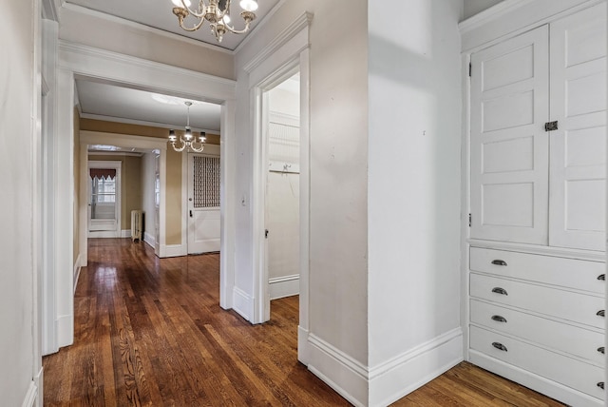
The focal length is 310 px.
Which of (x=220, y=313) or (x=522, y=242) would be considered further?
(x=220, y=313)

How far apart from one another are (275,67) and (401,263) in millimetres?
1924

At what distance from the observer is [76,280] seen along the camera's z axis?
4.44m

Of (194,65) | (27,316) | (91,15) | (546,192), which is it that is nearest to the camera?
(27,316)

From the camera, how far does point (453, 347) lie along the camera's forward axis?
7.39 feet

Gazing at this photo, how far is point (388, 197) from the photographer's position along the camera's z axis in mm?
1865

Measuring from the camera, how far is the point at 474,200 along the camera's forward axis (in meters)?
2.28

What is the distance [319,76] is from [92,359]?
8.87 ft

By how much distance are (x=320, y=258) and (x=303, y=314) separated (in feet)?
1.57

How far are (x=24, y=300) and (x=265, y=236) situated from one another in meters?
1.84

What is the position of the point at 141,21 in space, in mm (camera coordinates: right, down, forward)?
(-1521, -1698, 2852)

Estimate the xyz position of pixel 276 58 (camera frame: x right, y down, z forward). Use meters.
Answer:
(-0.23, -1.25, 2.63)

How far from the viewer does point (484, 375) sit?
6.97 feet

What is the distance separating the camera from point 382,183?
1.83 meters

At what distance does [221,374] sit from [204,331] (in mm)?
770

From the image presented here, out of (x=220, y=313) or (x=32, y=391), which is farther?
(x=220, y=313)

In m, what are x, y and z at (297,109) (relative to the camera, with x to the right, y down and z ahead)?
(-0.08, -1.22, 3.97)

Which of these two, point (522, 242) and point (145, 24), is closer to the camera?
point (522, 242)

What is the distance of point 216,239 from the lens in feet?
23.2

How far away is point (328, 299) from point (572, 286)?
1456mm

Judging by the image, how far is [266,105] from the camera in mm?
3014

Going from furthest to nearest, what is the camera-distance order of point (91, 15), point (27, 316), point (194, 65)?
point (194, 65), point (91, 15), point (27, 316)

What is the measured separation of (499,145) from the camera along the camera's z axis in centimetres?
214
